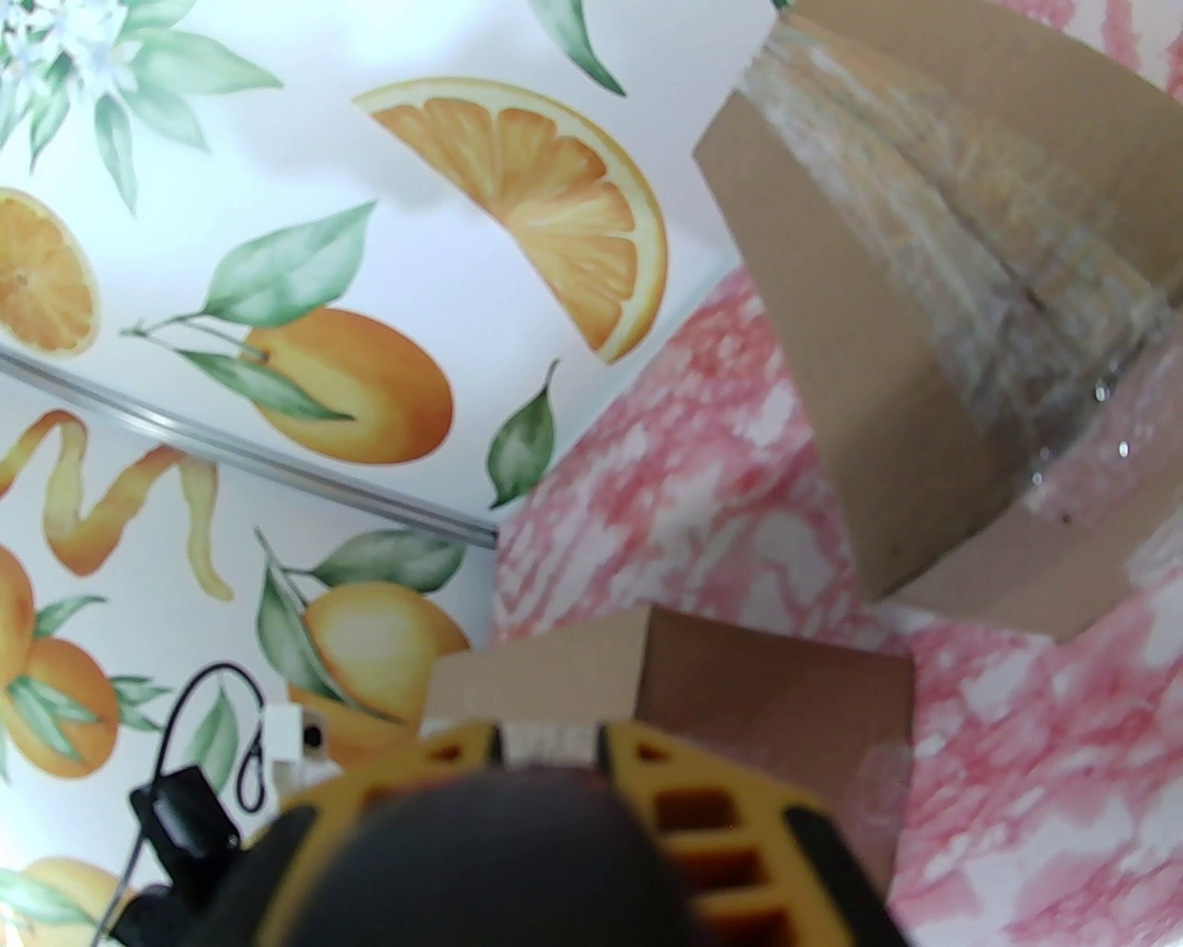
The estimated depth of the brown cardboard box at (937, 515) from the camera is 10.2 centimetres.
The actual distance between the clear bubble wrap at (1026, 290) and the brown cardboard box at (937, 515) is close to 4.9 centimetres.
